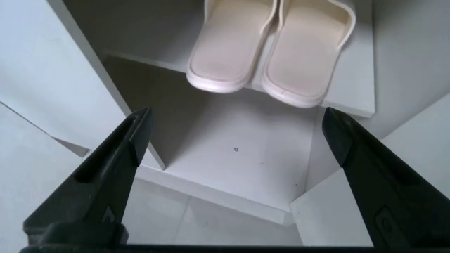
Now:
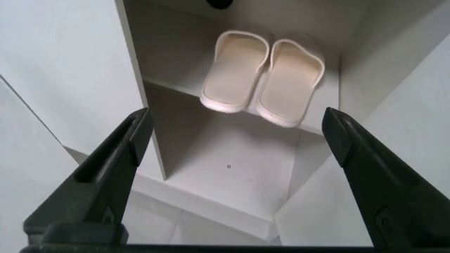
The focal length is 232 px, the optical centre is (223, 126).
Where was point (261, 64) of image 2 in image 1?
[267, 21]
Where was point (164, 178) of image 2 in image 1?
[163, 168]
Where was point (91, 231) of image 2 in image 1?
on the gripper
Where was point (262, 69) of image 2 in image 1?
[269, 28]
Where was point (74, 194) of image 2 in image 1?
on the gripper
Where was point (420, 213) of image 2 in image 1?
on the gripper
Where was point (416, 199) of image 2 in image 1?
on the gripper
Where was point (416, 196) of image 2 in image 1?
on the gripper
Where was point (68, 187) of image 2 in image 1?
on the gripper
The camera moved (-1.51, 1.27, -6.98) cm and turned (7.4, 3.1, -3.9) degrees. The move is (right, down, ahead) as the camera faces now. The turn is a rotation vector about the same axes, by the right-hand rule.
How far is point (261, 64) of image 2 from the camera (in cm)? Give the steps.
Same point in image 1: (267, 21)
Lens distortion: small
Corrected for the turn = (267, 21) rotated by (-7.4, -3.1, 3.9) degrees = (258, 59)
Disparity in y = 59 - 64 = -5 px, too small to triangulate
Depth by eye ≈ 32.3 cm
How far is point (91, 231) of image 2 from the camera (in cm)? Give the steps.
Same point in image 1: it moves with the camera, so can't triangulate
Depth by eye ≈ 5.9 cm
